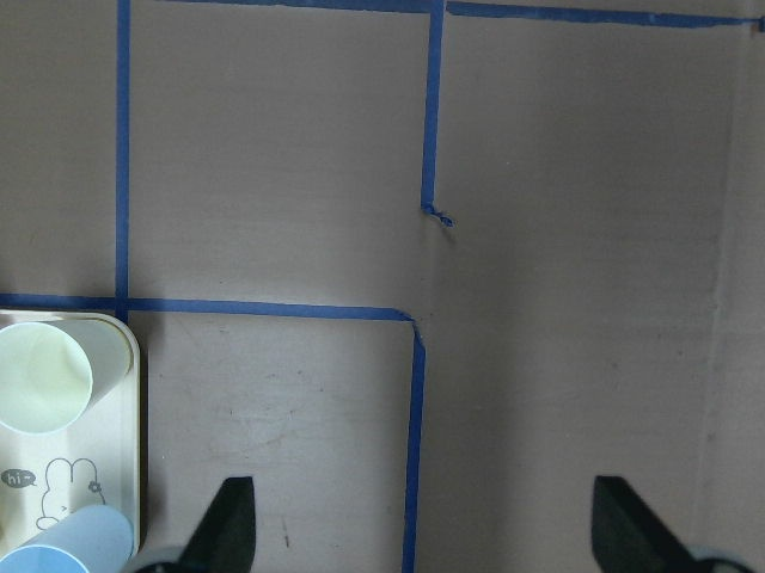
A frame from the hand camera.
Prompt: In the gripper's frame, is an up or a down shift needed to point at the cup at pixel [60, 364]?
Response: Down.

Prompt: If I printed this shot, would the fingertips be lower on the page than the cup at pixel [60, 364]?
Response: Yes.

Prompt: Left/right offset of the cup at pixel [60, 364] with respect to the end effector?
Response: 27.8 centimeters to the left.

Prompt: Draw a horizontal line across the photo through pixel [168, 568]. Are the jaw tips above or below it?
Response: Above.

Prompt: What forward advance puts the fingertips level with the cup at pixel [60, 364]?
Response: Around 28.4 centimeters.

